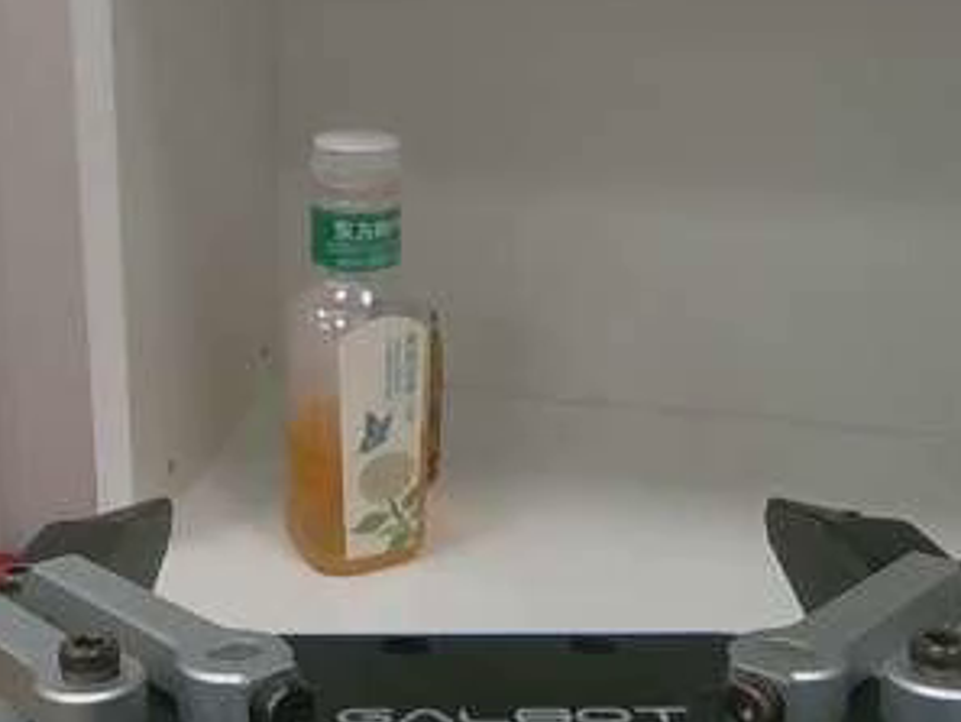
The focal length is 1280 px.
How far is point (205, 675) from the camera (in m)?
0.132
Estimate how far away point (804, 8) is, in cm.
70.4
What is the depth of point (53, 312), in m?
0.857
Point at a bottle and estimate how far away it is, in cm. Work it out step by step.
Position in the image: (360, 416)
Endpoints: (362, 134), (362, 571)
Size in pixels = 571 - 134 = 437 px
Real size ~ 20.5 cm
Distance = focal length * real size / size in pixels = 1280 * 20.5 / 437 = 60.0 cm
